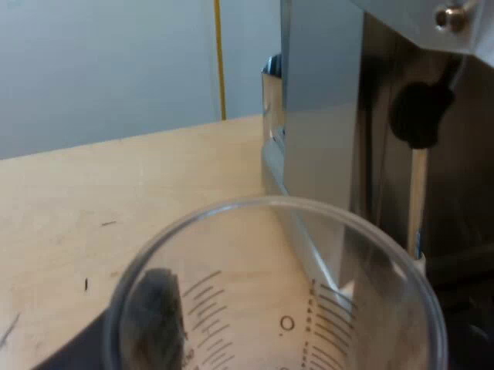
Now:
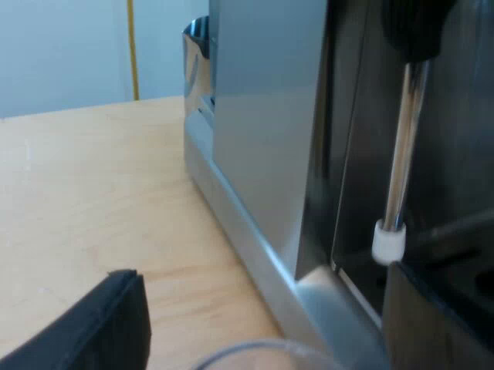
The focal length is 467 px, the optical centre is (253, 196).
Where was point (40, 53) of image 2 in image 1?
[143, 65]
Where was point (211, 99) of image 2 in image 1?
[283, 130]
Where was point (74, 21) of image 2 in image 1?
[171, 35]
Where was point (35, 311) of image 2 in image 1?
hidden
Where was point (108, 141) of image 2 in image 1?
[201, 159]
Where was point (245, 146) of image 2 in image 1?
[304, 181]
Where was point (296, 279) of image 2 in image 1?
[339, 287]
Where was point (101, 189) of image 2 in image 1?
[196, 202]
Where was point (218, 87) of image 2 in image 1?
[286, 131]
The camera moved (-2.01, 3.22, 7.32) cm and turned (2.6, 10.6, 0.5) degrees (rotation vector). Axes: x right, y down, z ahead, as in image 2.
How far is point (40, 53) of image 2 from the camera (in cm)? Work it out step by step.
In image 1: (143, 65)
Lens distortion: small
Corrected for the turn = (143, 65) rotated by (-2.6, -10.6, -0.5) degrees = (47, 81)
Disparity in y = 81 - 53 = 28 px
Pixels from centre = 81 - 196 = -115 px
Depth = (focal length * move down - pixels from centre * move ahead) / disparity = (467 * 3.22 - (-115) * 7.32) / 28 = (1503.74 - (-841.8)) / 28 = 2345.54 / 28 = 83.8 cm
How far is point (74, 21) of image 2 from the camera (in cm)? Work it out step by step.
In image 1: (171, 35)
Lens distortion: small
Corrected for the turn = (171, 35) rotated by (-2.6, -10.6, -0.5) degrees = (78, 52)
Disparity in y = 52 - 21 = 31 px
Pixels from centre = 52 - 196 = -144 px
Depth = (focal length * move down - pixels from centre * move ahead) / disparity = (467 * 3.22 - (-144) * 7.32) / 31 = (1503.74 - (-1054.08)) / 31 = 2557.82 / 31 = 82.5 cm
